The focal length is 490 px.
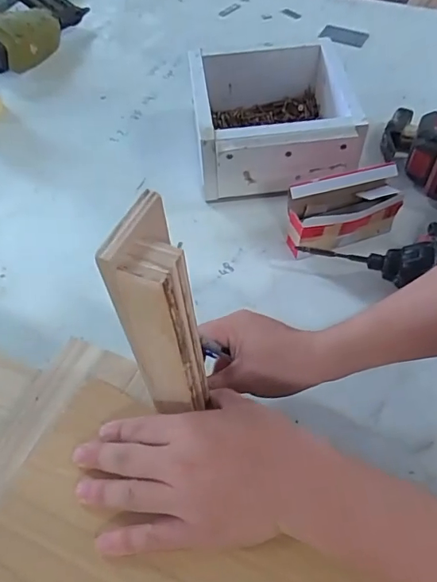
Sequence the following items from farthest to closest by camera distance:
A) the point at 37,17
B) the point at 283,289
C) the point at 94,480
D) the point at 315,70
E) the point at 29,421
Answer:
the point at 37,17, the point at 315,70, the point at 283,289, the point at 29,421, the point at 94,480

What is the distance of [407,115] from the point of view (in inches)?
26.85

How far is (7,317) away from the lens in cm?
53.3

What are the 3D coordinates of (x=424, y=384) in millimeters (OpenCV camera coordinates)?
(203, 92, 477)

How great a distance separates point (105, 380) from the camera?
1.237 ft

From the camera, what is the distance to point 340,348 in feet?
1.27

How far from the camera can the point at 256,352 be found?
0.39m

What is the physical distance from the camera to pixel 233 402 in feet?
1.09

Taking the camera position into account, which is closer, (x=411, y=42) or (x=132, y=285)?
(x=132, y=285)

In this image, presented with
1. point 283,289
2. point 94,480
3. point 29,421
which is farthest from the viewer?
point 283,289

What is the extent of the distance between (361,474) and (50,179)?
1.793 ft

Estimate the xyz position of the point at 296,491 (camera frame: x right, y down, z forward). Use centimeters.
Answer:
(4.5, 11.5, 27.5)

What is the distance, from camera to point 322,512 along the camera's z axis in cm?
26.9

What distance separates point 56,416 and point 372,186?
0.41 m

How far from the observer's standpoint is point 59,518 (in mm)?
315

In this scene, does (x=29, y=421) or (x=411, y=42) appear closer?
(x=29, y=421)

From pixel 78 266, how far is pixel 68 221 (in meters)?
0.07

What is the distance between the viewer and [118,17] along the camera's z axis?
0.89 metres

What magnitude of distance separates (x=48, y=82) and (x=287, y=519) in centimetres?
76.2

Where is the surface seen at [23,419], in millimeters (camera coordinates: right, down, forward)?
(-147, 97, 367)

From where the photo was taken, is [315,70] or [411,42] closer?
[315,70]

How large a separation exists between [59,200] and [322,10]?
0.63 meters

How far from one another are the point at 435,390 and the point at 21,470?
375mm
